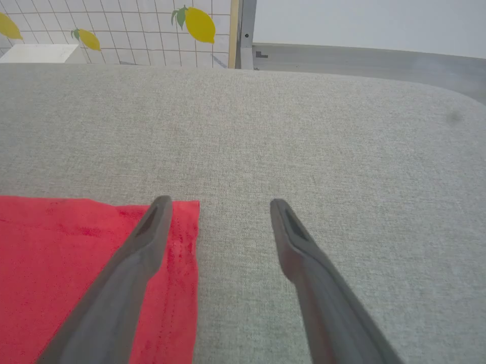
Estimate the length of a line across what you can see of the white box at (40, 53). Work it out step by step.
Real size ≈ 23.9 cm
Edge pixels: (5, 53), (82, 53)
Apparent size = 82 − 5 = 77 px
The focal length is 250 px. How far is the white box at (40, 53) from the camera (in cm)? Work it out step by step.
Depth = focal length × real size / apparent size = 250 × 23.9 / 77 = 77.6 cm
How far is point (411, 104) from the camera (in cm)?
24.0
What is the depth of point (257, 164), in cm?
18.5
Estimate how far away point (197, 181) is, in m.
0.175
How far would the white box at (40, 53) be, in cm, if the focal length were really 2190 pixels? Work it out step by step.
Depth = focal length × real size / apparent size = 2190 × 23.9 / 77 = 679.8 cm
